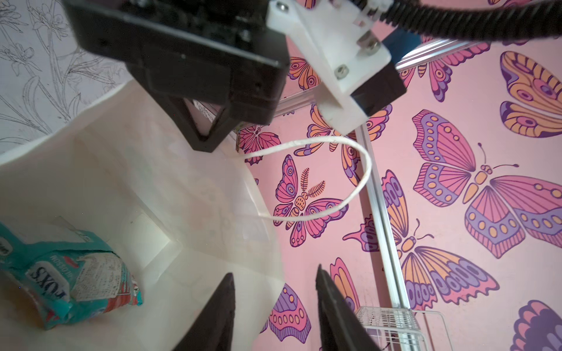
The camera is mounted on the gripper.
The teal packet lies to the gripper's left.
The gripper's remaining advance to be level with the teal packet is 69 millimetres.
